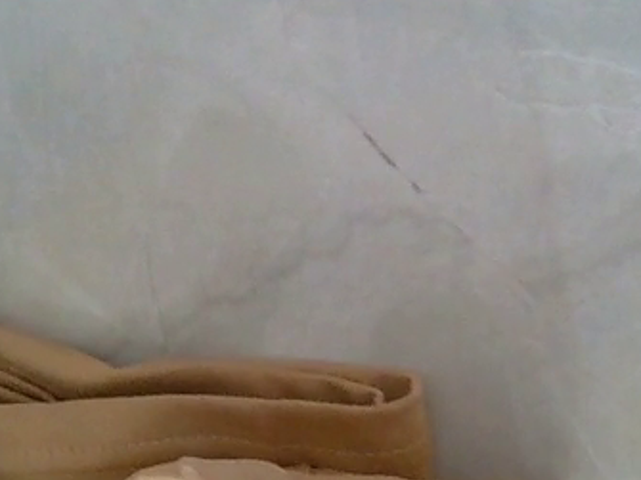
What's the depth to the spot at column 175, row 347 (cm)? Digits only. 17.6
Does the camera see the spot at column 609, row 373 at a greater distance than the spot at column 67, row 71? Answer yes or no. no
From where this photo was taken, how far away is the spot at column 198, row 285 (cm)? Digits only. 17.3
What distance separates the spot at column 198, row 285 from the spot at column 406, row 217 (cm)? Digits only. 5.1
What is the depth value of the spot at column 318, row 190 (cm)? Digits only. 16.3
Estimate depth: the spot at column 406, row 217. [cm] Digits only. 15.7
What depth does the camera see the spot at column 584, row 236 at (cm)? Digits only. 14.6
